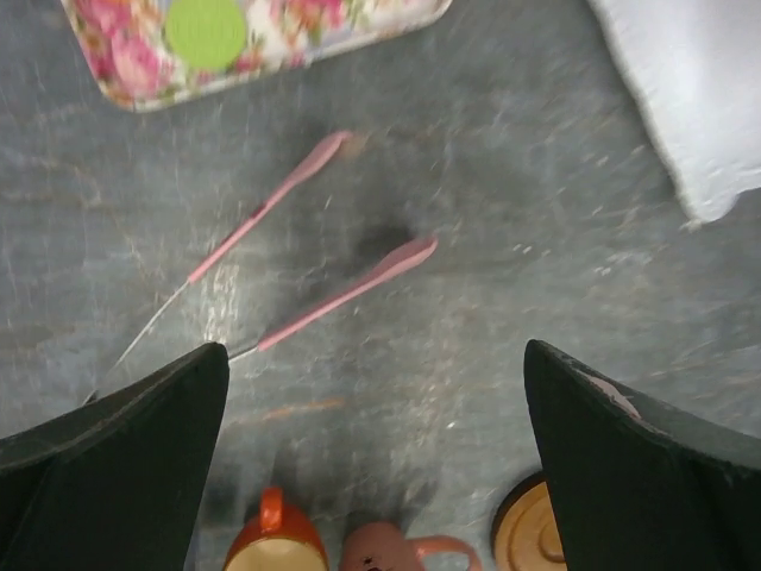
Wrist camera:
Moving forward 400 millimeters, would the gripper's fingertips go farther than the floral tray at (300, 30)? True or false?
Answer: True.
Looking at this image, is the gripper to the left of the green round toy biscuit? True or false?
Answer: False.
Lateral avoidance of the floral tray at (300, 30): which direction should the gripper move?
Answer: Right.
